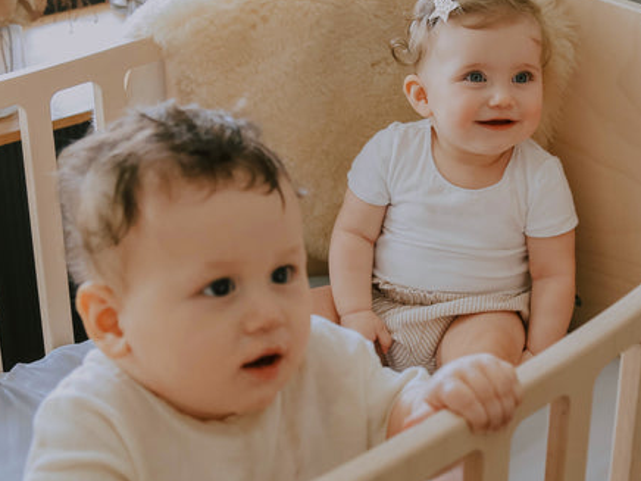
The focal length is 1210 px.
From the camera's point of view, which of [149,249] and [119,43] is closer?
[149,249]

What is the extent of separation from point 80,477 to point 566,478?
0.33 meters

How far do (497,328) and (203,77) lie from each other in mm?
429

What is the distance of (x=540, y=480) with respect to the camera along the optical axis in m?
1.17

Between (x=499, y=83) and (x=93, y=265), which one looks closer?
(x=93, y=265)

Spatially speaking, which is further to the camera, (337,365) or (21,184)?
(21,184)

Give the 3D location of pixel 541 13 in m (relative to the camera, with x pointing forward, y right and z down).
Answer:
(1.38, 0.25, -0.26)

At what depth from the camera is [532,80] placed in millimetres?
1333

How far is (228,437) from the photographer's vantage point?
0.90 meters

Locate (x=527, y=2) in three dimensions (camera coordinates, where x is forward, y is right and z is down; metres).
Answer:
(1.35, 0.23, -0.27)

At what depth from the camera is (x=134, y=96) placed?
1362 millimetres

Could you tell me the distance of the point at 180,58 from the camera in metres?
1.35

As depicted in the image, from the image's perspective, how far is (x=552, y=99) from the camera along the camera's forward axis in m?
1.43

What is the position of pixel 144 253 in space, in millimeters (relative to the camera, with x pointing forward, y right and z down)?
(825, -116, 9)

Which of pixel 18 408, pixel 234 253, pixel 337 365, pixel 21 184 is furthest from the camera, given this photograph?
pixel 21 184

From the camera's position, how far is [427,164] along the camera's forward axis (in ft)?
4.58

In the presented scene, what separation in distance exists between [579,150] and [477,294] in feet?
0.77

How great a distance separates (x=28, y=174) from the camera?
4.21 feet

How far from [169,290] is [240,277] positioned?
5 cm

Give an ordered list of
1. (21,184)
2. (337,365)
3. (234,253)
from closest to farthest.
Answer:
(234,253)
(337,365)
(21,184)

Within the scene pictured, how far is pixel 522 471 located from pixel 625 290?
333 mm

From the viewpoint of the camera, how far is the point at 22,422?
1.27 m

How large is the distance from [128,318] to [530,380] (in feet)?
0.92
